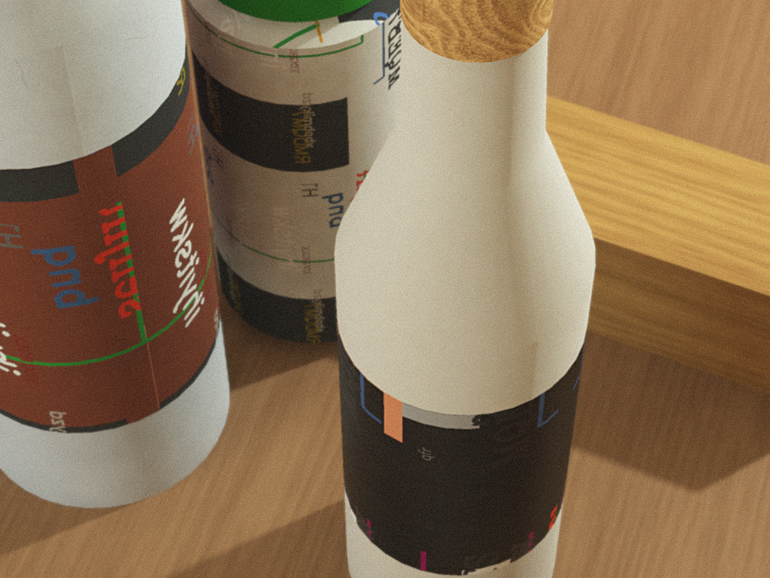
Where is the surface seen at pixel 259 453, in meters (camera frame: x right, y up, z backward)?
(-0.038, -0.049, -0.554)

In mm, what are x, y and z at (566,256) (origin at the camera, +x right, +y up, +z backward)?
(40, 7, -405)

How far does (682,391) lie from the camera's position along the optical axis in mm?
567

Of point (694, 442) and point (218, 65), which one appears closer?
point (218, 65)

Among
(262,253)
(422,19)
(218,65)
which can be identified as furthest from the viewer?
(262,253)

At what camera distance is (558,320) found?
410 millimetres

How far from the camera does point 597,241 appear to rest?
0.55 m

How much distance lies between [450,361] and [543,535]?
0.322 feet

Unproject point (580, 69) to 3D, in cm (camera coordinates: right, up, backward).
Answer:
(6.9, 7.7, -65.2)

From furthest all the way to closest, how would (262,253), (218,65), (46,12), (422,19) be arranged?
(262,253) > (218,65) > (46,12) > (422,19)

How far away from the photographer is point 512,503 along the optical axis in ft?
1.51

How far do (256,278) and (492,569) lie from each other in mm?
123

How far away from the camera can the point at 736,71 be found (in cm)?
65.1

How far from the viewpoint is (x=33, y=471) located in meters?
0.53

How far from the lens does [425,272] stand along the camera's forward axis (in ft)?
1.30

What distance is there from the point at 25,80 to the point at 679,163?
23.3 centimetres

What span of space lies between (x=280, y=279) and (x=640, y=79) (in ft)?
0.56

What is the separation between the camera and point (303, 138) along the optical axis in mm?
497

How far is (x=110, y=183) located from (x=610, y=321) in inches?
7.65

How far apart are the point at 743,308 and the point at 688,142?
0.193 feet

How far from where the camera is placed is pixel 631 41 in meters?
0.66

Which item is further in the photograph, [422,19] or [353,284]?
[353,284]
